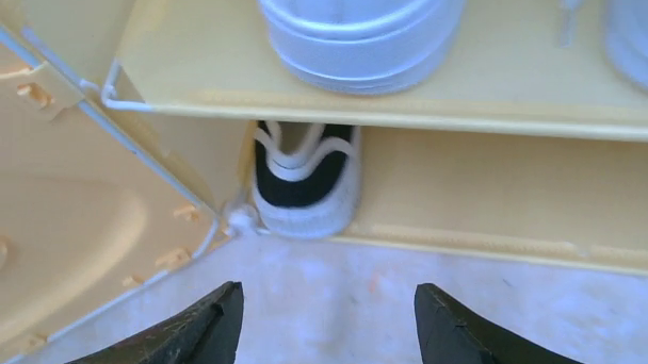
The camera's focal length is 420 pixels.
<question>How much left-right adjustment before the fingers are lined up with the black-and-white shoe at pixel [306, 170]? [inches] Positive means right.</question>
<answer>-0.6</answer>
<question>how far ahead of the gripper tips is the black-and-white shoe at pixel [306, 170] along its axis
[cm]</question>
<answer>10.7</answer>
